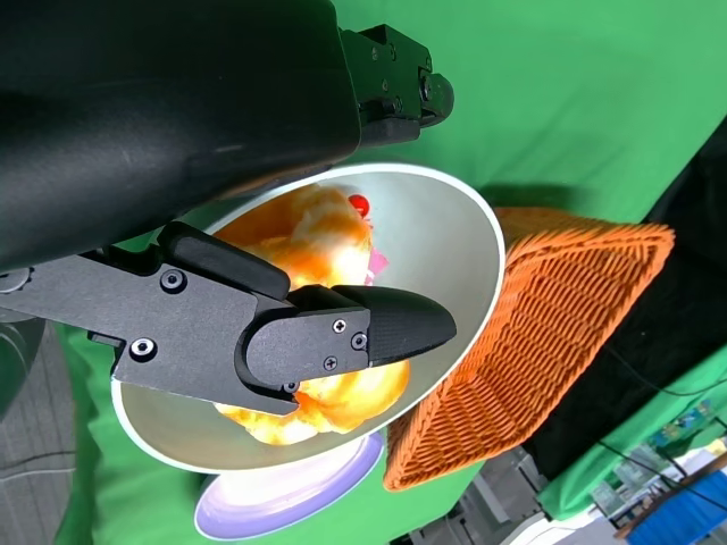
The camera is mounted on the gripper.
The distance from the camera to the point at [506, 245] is 257 mm.
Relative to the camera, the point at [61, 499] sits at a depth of 1355 mm.
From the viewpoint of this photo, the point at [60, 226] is 66 mm away.
